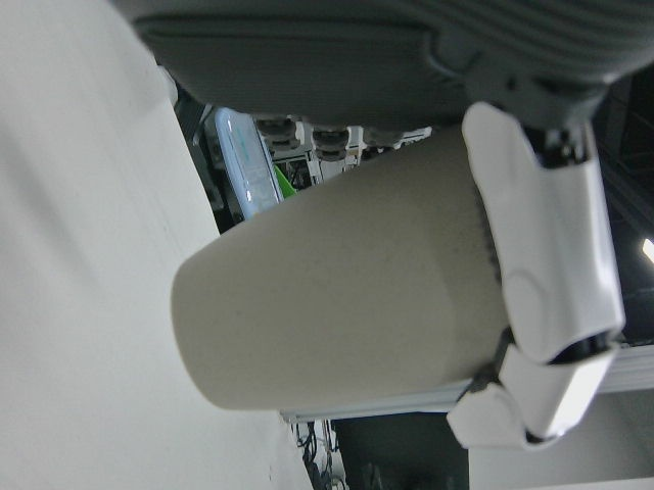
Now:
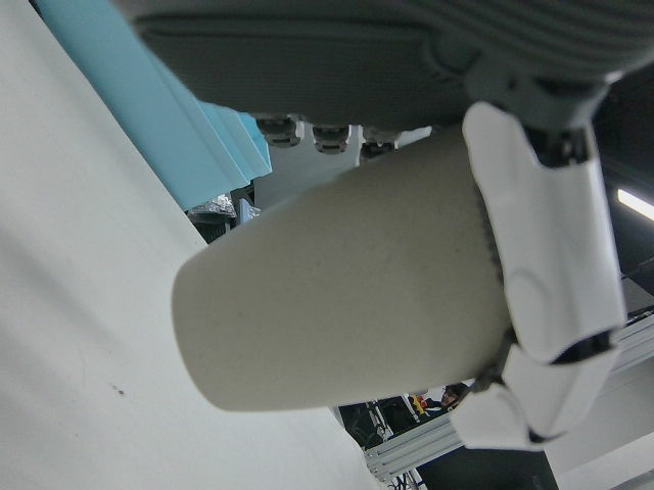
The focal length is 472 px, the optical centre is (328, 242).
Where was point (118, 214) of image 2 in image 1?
out of view
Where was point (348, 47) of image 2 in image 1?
on the gripper
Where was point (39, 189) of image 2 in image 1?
out of view
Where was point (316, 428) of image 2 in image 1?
hidden
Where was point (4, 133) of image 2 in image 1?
out of view
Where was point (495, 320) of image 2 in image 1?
moved
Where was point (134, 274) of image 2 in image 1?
[11, 21]
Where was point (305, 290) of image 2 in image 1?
moved
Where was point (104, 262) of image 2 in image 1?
out of view
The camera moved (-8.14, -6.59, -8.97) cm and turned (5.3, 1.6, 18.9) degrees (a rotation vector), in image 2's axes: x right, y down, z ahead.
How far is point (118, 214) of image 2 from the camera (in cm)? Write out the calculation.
Same point in image 1: out of view, so can't triangulate
Depth ≈ 41.8 cm
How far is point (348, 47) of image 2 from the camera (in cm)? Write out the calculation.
Same point in image 1: it moves with the camera, so can't triangulate
Depth ≈ 7.5 cm
